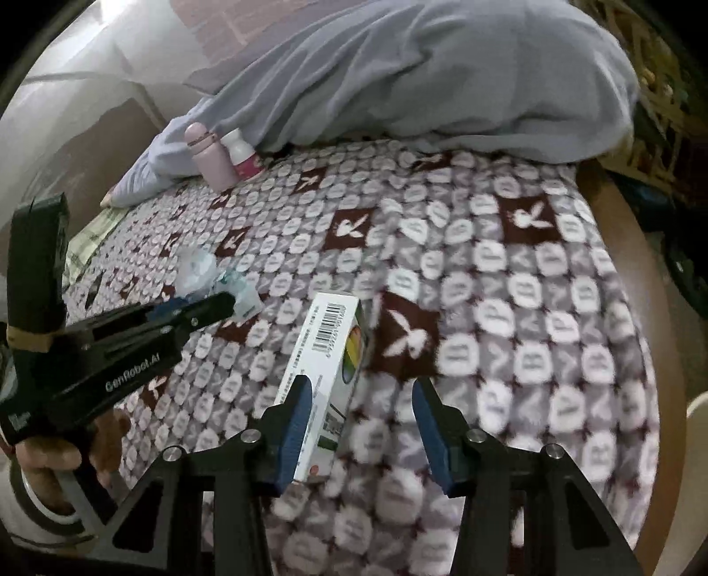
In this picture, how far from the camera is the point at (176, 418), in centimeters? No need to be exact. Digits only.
21
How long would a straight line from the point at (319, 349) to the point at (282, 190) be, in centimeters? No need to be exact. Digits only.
32
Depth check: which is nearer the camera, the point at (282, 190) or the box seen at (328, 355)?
box seen at (328, 355)
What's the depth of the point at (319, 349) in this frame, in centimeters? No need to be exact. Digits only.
14
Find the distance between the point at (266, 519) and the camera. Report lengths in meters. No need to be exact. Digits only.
0.13
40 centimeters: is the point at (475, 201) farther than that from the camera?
No
